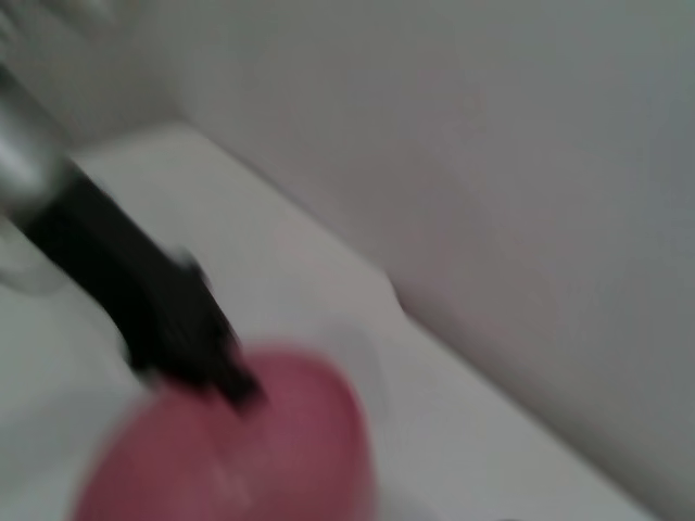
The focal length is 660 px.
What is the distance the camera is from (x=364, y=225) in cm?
65.8

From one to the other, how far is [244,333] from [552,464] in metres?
0.291

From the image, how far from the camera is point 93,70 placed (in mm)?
914

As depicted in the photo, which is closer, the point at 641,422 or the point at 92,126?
the point at 641,422

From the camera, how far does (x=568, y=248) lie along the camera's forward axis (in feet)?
1.524

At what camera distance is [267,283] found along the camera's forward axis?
0.673 m

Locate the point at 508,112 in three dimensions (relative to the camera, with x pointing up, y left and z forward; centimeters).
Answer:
(10.1, -10.4, 44.5)

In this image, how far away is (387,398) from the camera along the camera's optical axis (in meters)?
0.567

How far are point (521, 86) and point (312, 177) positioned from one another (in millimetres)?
302

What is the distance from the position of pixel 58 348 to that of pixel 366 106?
1.100 ft

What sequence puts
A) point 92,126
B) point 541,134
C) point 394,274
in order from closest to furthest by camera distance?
point 541,134
point 394,274
point 92,126

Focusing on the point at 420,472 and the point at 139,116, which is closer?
the point at 420,472

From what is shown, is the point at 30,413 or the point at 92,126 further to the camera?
the point at 92,126

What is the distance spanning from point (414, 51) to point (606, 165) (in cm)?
16.4

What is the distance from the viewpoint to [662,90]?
357 mm

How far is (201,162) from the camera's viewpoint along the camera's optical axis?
0.860m

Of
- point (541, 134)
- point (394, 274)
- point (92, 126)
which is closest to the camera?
point (541, 134)

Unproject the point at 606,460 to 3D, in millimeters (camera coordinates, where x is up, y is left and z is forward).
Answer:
(-161, -204, 538)

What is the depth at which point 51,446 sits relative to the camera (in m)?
0.489

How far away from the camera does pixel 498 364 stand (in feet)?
1.928

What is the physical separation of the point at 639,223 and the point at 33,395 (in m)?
0.465

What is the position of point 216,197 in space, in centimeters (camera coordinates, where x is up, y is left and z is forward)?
(7.9, 16.7, 79.5)

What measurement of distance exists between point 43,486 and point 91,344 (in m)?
0.140
